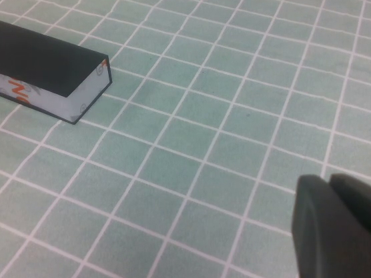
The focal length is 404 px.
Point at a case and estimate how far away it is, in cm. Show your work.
Location: (29, 57)
Endpoints: (20, 104), (43, 34)
Apparent size = sqrt((43 - 20)^2 + (104 - 34)^2) = 74 px
Physical size ≈ 7.7 cm
Depth = focal length * physical size / apparent size = 404 * 7.7 / 74 = 42.0 cm
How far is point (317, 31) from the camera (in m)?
0.51
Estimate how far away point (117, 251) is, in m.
0.32
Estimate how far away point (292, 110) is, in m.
0.42
